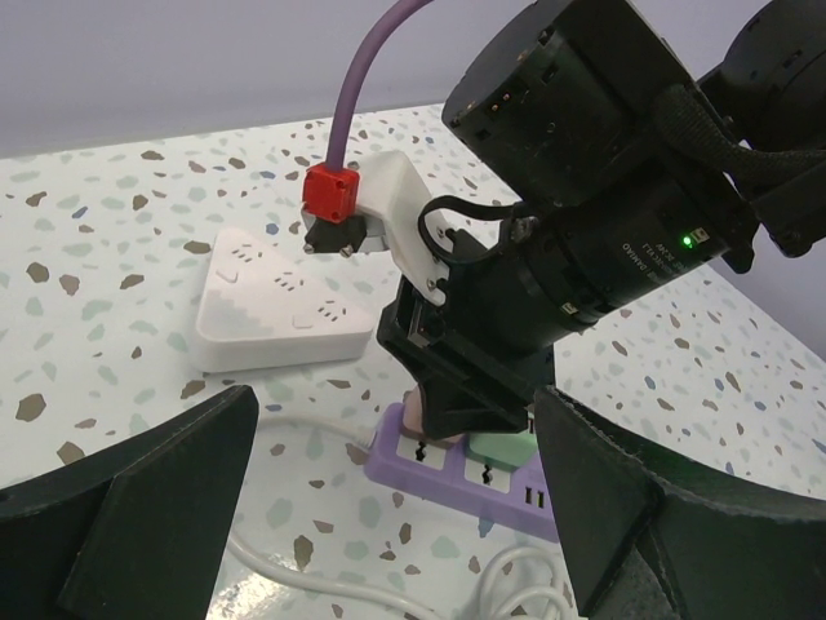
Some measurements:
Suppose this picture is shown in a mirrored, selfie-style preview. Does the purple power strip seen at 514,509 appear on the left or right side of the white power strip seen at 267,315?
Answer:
Left
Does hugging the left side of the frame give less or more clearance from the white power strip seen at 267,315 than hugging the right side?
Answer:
Less
